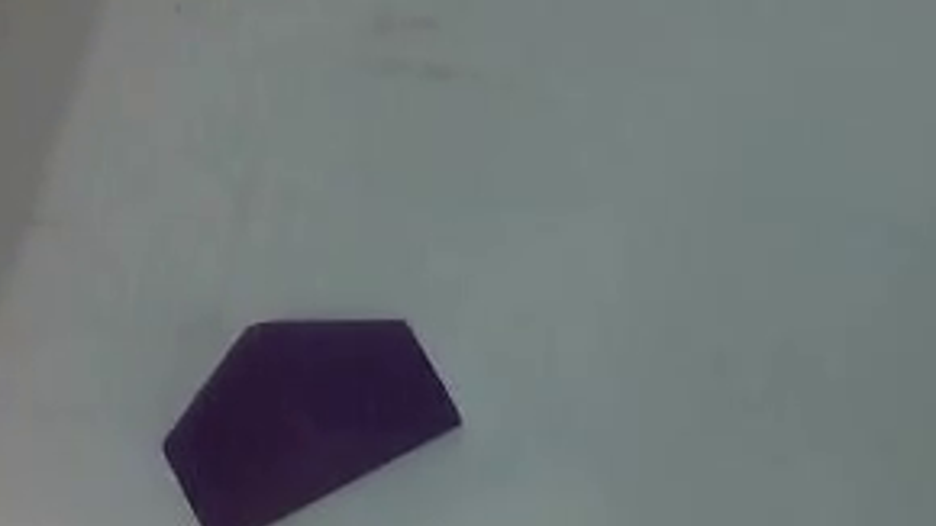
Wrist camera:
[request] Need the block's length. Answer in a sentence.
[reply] I'd guess 58 mm.
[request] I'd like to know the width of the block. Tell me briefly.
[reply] 37 mm or so.
